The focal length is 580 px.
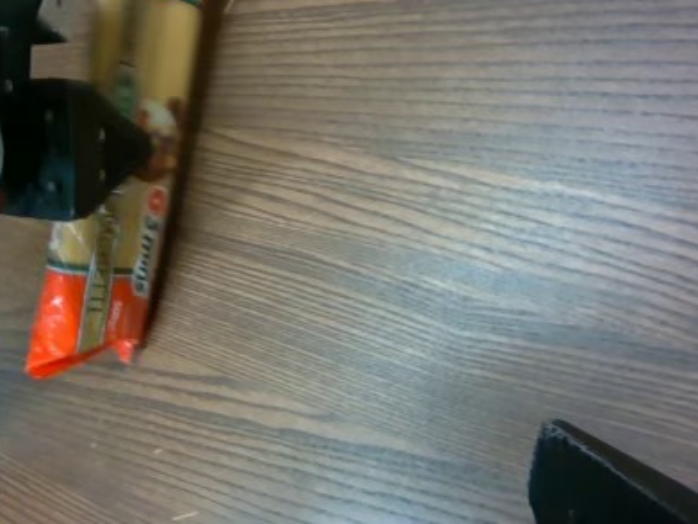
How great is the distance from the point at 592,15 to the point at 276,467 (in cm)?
32.6

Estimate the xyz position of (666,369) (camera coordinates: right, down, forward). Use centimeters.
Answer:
(15.9, 5.4, 32.3)

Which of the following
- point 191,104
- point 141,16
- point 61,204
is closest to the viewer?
point 61,204

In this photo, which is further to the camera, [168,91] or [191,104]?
[191,104]

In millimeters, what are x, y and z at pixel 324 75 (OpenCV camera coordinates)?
(-17, -123, 380)

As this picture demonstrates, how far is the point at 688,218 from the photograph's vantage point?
0.325 m

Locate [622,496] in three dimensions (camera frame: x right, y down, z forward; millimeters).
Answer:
(34, 29, 79)

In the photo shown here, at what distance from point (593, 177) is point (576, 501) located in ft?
0.916

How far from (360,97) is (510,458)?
23.1cm

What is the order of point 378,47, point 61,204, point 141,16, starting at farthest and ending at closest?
point 378,47, point 141,16, point 61,204

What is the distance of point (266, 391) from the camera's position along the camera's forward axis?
37.5cm

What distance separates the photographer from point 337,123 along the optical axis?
375mm

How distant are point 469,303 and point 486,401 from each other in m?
0.055

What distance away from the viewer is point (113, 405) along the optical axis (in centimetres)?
40.3

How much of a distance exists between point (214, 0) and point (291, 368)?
0.879 feet

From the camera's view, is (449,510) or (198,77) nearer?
(449,510)

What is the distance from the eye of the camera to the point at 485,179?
1.152ft

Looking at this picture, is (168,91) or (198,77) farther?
(198,77)

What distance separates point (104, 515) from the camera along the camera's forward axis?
399mm

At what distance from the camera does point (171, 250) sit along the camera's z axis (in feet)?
1.312

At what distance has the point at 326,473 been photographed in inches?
14.23

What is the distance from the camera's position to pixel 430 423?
0.349 metres

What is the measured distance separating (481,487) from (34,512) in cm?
32.8
